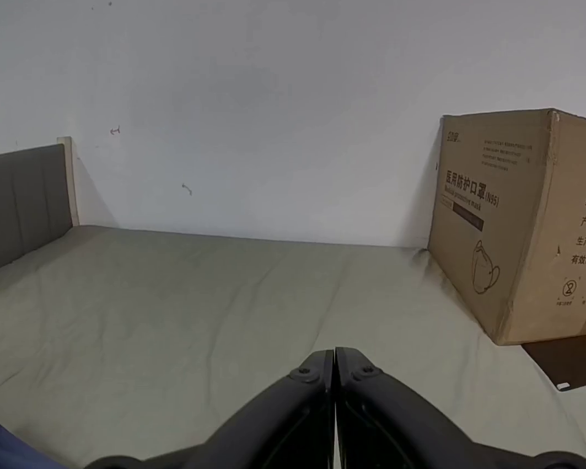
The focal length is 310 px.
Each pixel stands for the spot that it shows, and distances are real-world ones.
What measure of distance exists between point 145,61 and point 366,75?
0.83 meters

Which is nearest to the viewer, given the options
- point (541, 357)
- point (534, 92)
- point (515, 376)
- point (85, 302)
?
point (515, 376)

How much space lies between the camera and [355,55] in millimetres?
927

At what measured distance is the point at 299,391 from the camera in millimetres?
80

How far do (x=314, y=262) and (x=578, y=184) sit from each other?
0.73m

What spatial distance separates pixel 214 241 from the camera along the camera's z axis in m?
1.10

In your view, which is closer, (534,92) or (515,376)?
(515,376)

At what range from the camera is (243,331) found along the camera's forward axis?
619mm

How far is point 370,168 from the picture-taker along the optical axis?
3.442 ft

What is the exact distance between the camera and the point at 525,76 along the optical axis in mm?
853

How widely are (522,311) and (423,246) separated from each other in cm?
61.8

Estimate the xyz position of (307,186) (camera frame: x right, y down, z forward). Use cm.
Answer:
(4.9, -16.9, 109.3)

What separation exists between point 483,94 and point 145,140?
1276 millimetres

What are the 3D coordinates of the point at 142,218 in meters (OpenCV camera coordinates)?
(-0.619, -0.059, 1.202)

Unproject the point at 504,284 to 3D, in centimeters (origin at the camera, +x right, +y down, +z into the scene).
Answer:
(43.9, 11.3, 55.1)

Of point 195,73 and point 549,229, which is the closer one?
point 549,229

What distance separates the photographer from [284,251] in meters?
1.04

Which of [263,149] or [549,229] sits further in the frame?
[263,149]

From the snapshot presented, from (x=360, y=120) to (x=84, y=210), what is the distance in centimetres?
122.1

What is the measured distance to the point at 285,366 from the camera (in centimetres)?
52.6

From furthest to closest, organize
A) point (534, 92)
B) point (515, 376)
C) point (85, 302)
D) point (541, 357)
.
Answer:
point (534, 92) > point (85, 302) > point (541, 357) > point (515, 376)

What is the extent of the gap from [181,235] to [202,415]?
831 mm

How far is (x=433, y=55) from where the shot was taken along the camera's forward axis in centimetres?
88.9
